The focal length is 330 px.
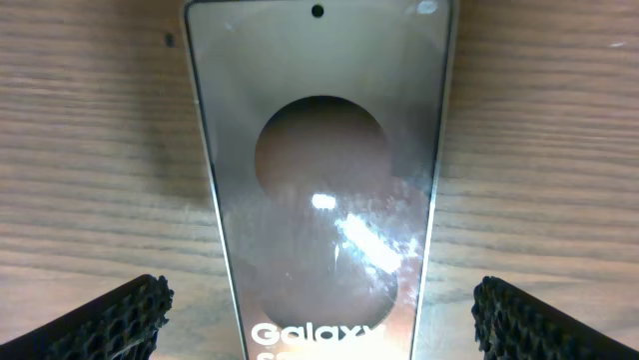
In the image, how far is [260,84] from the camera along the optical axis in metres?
0.10

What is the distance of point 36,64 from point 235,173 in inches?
2.80

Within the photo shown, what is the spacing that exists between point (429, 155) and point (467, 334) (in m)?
0.10

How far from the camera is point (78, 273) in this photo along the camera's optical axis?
0.14 metres

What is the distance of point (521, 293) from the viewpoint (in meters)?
0.08

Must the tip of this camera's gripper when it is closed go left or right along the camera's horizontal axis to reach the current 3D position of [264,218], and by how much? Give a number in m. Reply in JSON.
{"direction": "left", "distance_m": 0.020}

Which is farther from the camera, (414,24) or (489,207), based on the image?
(489,207)

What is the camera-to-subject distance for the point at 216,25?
9.1 centimetres

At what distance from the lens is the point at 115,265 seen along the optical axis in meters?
0.13

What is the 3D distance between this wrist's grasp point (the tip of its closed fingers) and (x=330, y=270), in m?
0.03

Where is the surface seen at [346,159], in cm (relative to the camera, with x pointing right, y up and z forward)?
(0.8, 0.7, 10.8)

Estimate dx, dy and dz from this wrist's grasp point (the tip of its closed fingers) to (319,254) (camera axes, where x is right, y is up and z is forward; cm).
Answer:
(0.0, 0.6, 2.9)

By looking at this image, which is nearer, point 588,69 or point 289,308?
point 588,69

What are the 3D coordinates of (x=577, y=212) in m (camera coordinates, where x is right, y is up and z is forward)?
(0.103, -0.013, 0.129)

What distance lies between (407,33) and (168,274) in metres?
0.13

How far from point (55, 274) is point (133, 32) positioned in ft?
0.35

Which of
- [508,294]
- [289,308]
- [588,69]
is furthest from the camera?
[289,308]

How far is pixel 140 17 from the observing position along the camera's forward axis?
0.321ft

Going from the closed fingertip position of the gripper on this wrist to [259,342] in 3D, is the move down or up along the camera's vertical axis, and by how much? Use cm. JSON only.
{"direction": "down", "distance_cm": 3.7}

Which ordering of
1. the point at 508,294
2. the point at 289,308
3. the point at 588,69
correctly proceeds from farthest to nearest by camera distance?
the point at 289,308 > the point at 588,69 > the point at 508,294

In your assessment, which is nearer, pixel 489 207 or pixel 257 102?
pixel 257 102

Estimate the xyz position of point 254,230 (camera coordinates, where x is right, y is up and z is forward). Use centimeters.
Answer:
(-2.5, -1.8, 12.0)

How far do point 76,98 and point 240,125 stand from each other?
2.23 inches

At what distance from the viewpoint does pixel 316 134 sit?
0.10 meters

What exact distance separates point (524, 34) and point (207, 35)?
9.8cm

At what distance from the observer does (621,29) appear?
102 mm

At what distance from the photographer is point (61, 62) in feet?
0.34
